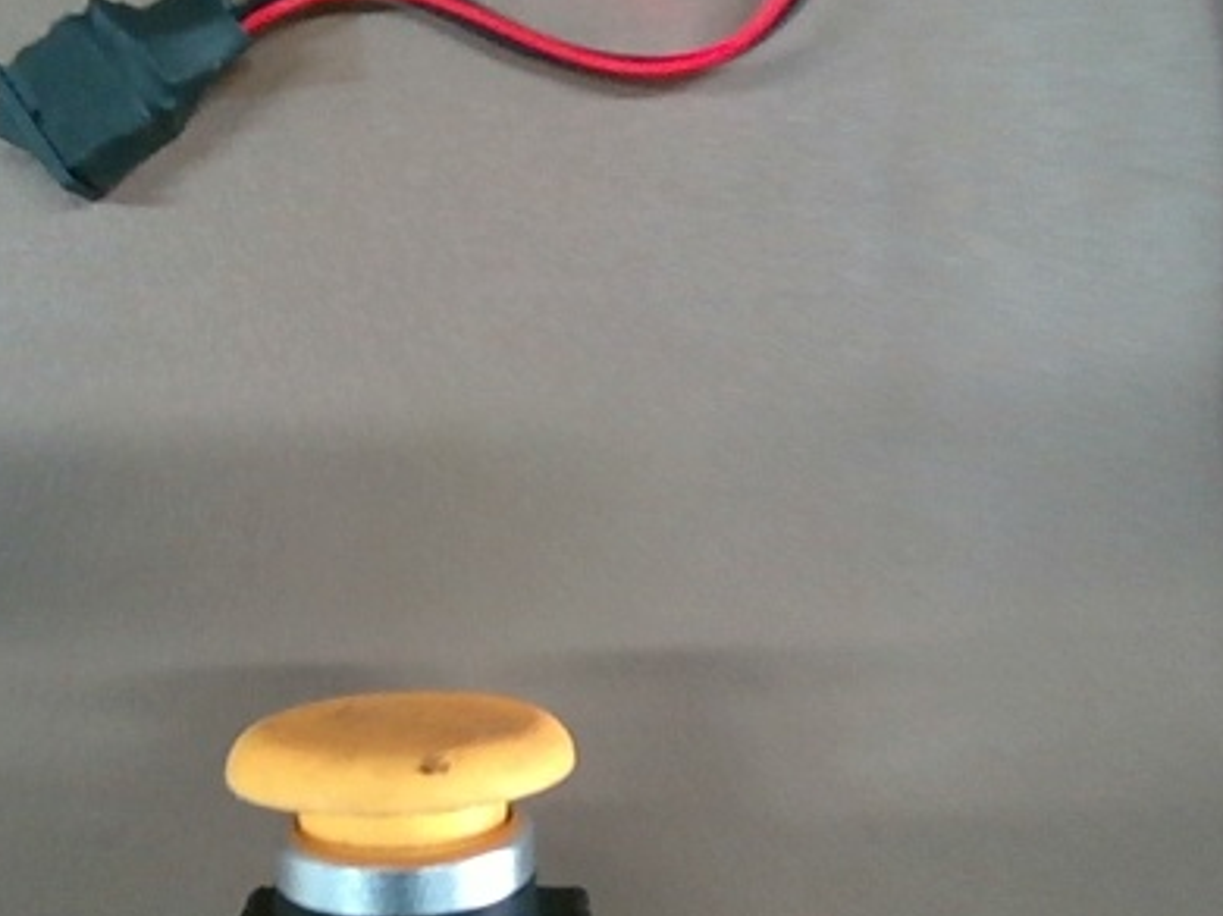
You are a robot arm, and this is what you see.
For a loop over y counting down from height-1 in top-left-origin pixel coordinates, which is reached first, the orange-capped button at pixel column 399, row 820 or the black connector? the orange-capped button
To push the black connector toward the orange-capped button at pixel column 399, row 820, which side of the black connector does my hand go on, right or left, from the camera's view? left
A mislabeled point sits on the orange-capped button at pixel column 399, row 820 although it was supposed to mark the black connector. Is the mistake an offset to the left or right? right
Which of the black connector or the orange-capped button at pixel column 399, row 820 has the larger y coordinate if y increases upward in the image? the black connector
